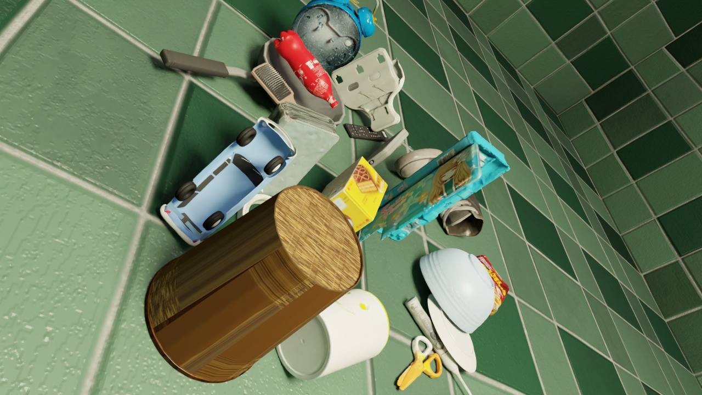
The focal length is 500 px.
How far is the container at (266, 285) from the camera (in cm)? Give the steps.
Edges: (156, 349), (348, 221)
Real size across the line of sight ≈ 20.9 cm
Size in pixels = √((348 - 156)² + (349 - 221)²) = 231 px
Depth = focal length · real size / size in pixels = 500 · 20.9 / 231 = 45.2 cm
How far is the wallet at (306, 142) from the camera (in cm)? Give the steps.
Edges: (280, 103), (280, 191)
Real size across the line of sight ≈ 10.9 cm
Size in pixels = 191 - 103 = 88 px
Depth = focal length · real size / size in pixels = 500 · 10.9 / 88 = 61.9 cm
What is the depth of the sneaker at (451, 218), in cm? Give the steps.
Edges: (410, 151), (478, 234)
Real size across the line of sight ≈ 21.4 cm
Size in pixels = √((478 - 410)² + (234 - 151)²) = 107 px
Depth = focal length · real size / size in pixels = 500 · 21.4 / 107 = 100.0 cm
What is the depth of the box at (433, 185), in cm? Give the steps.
Edges: (359, 239), (496, 148)
Real size across the line of sight ≈ 24.6 cm
Size in pixels = √((496 - 359)² + (239 - 148)²) = 164 px
Depth = focal length · real size / size in pixels = 500 · 24.6 / 164 = 75.0 cm
